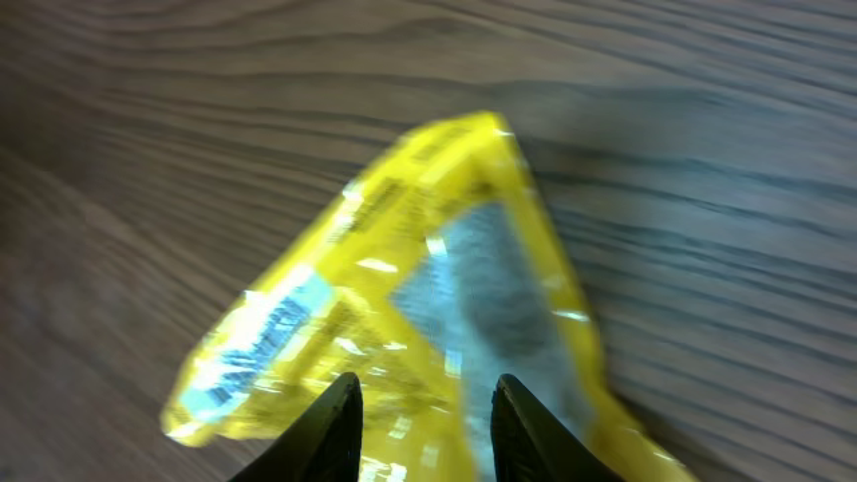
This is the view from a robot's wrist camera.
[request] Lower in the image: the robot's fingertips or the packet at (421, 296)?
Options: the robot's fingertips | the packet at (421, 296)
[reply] the robot's fingertips
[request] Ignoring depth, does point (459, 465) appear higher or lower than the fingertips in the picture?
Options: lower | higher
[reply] lower
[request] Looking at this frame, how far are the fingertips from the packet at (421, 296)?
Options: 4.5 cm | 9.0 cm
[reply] 4.5 cm
